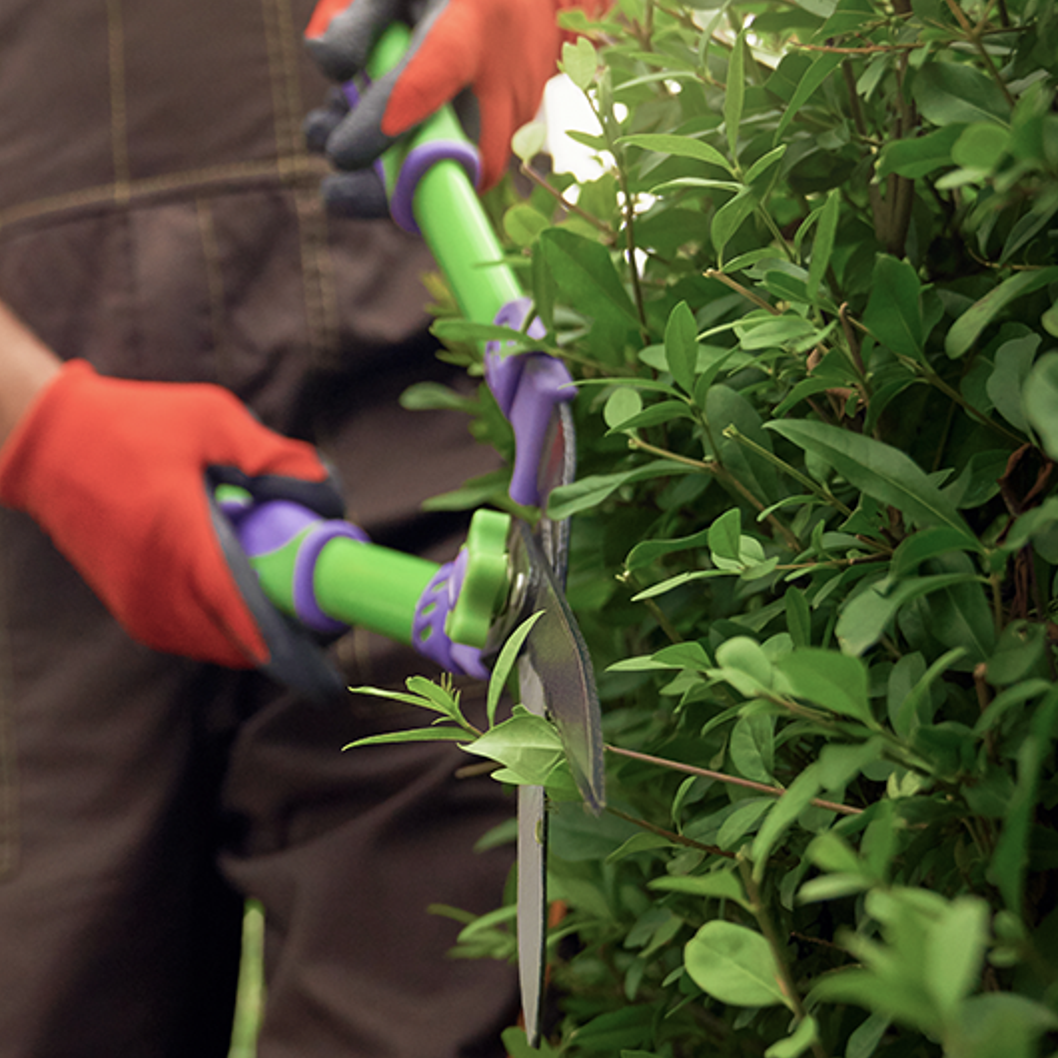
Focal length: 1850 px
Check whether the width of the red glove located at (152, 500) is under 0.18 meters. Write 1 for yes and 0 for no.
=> 1
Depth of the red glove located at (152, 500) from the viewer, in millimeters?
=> 853 millimeters
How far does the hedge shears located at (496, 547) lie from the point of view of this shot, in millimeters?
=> 690 millimeters
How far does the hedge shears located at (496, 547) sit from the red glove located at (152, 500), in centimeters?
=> 22.9 centimeters
